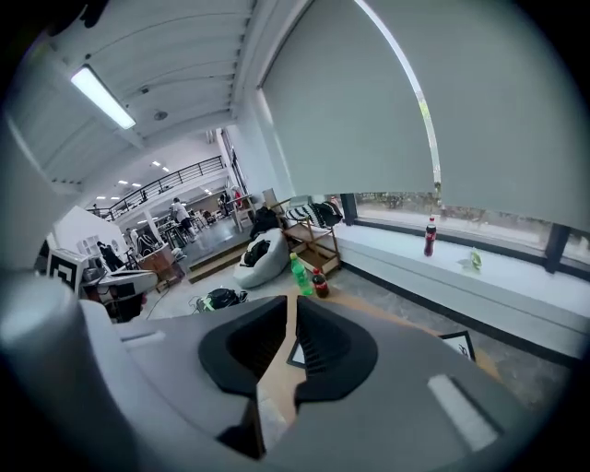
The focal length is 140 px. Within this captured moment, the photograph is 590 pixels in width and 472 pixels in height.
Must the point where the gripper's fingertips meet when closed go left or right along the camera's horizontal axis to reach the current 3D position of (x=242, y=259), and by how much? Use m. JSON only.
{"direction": "left", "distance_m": 0.772}

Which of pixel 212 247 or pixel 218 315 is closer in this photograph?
pixel 218 315

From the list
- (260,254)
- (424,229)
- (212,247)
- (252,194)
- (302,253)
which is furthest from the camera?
(252,194)

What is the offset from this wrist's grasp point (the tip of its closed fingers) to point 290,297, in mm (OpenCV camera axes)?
(-12, 299, 601)

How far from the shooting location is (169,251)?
7.399ft

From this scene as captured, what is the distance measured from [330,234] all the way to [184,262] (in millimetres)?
3151

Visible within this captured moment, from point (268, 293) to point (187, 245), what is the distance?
398.2 cm

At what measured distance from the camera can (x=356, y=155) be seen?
98.3 cm

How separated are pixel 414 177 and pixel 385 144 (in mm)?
288

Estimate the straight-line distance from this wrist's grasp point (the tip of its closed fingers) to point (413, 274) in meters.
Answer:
1.047

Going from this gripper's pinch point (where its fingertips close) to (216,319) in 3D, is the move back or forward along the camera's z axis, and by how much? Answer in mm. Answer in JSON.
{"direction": "back", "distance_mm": 38}

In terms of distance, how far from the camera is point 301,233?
60.89 inches

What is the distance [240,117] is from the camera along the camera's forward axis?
7.077 feet

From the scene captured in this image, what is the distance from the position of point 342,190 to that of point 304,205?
0.428m

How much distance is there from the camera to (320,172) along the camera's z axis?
144.1 centimetres

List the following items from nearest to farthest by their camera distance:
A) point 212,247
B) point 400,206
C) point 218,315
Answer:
point 218,315
point 400,206
point 212,247

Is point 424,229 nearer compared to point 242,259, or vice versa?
point 424,229

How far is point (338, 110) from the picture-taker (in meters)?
0.886

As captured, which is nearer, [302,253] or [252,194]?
[302,253]

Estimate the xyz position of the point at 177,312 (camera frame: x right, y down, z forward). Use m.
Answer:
(-1.642, 1.129, 1.454)

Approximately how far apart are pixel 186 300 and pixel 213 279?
539 mm

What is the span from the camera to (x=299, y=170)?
176.1cm

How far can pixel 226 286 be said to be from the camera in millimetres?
1821

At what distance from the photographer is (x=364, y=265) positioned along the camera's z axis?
3.786ft

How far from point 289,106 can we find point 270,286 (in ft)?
6.971

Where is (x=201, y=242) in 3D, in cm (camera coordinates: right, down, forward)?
(-273.3, 32.7, 365.6)

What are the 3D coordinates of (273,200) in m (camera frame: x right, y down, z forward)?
(-0.382, -0.568, 2.473)
